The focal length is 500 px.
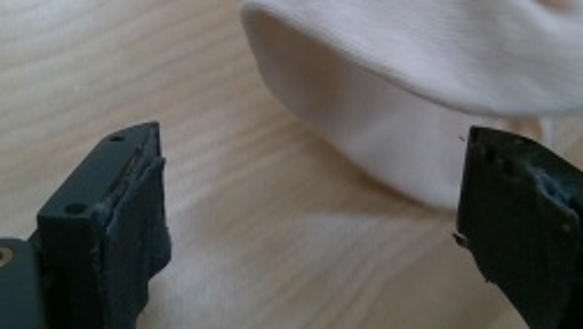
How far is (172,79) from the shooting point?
137mm

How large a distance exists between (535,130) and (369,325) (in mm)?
88

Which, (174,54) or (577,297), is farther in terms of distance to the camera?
(174,54)

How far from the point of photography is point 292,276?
0.384ft

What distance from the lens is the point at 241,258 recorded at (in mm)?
116

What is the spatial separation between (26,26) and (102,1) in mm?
24

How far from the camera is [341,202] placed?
0.132 meters

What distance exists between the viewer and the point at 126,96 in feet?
0.428

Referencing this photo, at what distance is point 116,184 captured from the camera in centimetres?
7.0

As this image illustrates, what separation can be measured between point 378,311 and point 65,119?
89 millimetres

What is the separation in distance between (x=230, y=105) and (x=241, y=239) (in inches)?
1.57

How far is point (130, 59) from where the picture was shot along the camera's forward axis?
5.41 inches

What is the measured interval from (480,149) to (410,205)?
41 millimetres

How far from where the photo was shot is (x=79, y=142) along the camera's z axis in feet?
0.393

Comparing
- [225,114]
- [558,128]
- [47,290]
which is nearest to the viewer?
[47,290]

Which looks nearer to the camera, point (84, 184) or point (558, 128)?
point (84, 184)

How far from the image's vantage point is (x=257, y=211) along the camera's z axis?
12.3 centimetres

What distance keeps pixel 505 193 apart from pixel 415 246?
0.151ft

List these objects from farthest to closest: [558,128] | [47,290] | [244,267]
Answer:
[558,128]
[244,267]
[47,290]

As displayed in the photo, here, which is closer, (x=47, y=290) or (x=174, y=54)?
(x=47, y=290)

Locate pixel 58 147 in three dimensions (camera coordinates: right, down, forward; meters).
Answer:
(-0.056, -0.004, 0.117)

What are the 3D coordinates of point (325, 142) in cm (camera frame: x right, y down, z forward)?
(0.9, -0.6, 14.1)

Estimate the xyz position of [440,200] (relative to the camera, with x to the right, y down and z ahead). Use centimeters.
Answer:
(3.7, 0.9, 12.8)
